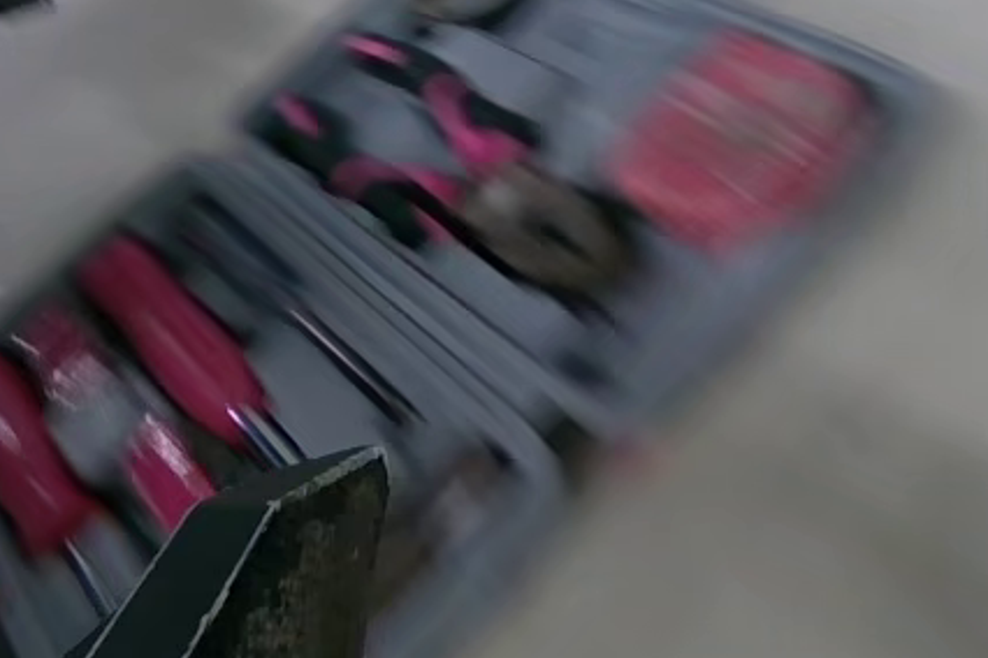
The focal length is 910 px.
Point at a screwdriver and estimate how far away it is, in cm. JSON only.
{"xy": [175, 334], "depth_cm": 26.0}
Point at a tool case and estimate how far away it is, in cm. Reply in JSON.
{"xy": [504, 364], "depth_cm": 21.5}
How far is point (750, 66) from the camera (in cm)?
22.9
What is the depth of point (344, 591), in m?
0.085
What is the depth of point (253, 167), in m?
0.284
